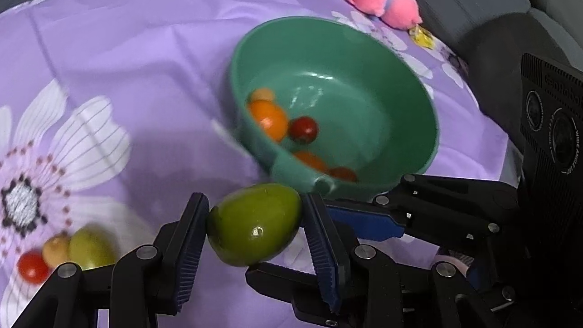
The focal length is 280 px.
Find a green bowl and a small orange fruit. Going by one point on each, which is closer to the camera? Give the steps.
Green bowl: at (326, 70), depth ≈ 32.7 cm
Small orange fruit: at (268, 114), depth ≈ 24.4 cm
Comparison: 24.4 < 32.7
Answer: small orange fruit
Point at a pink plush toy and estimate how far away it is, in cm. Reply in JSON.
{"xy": [396, 7], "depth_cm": 51.6}
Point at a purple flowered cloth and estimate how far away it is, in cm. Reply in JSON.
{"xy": [84, 105], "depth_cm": 21.5}
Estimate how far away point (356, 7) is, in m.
0.55
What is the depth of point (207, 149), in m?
0.23
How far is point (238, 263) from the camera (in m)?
0.10
